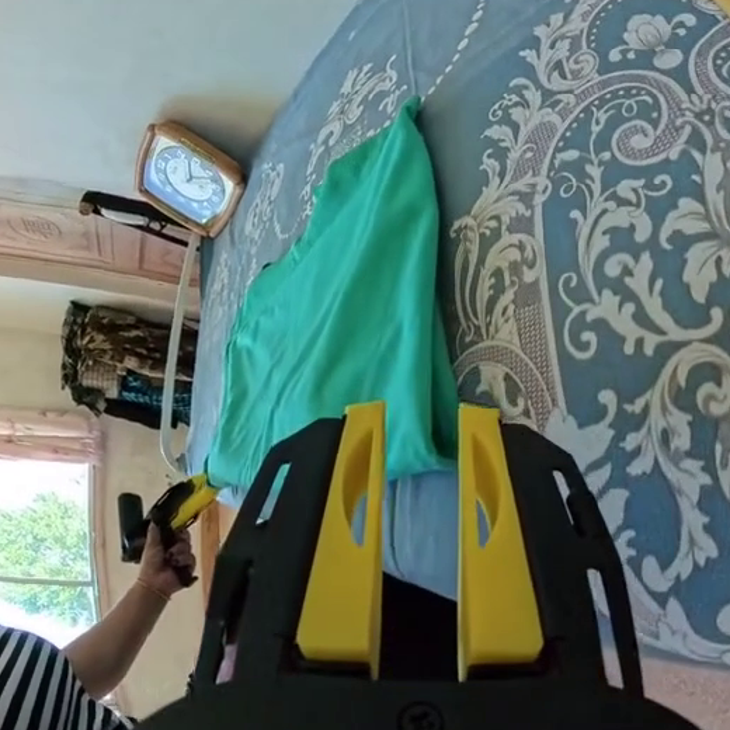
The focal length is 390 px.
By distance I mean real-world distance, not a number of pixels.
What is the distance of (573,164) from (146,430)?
10.638 feet

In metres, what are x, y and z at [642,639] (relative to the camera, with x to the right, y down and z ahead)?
(0.112, 0.111, 0.108)

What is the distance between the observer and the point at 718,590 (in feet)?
0.28

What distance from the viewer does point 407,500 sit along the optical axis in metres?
0.25

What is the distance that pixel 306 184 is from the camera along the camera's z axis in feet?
1.95

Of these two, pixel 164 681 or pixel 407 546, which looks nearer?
pixel 407 546

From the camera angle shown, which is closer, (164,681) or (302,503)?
(302,503)

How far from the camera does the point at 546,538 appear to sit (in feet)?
0.22

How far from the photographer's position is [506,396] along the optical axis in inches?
7.82

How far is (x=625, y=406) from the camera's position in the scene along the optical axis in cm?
13.9

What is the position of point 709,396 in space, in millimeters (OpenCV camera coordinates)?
(127, 8, 109)

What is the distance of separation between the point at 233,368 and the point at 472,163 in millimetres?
505

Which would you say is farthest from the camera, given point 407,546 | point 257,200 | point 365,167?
point 257,200

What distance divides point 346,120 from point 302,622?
0.60 meters

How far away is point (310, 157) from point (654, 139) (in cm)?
56.0

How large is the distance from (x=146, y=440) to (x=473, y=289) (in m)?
3.18

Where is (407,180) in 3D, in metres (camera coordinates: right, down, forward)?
(0.030, -0.148, 0.299)

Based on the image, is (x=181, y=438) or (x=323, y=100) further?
(x=181, y=438)

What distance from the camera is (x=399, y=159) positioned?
0.31 metres

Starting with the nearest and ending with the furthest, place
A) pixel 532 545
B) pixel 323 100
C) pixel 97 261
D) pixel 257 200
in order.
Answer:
pixel 532 545 → pixel 323 100 → pixel 257 200 → pixel 97 261

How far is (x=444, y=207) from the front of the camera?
282mm

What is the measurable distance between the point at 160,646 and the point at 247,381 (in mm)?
3350

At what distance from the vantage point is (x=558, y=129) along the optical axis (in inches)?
7.81
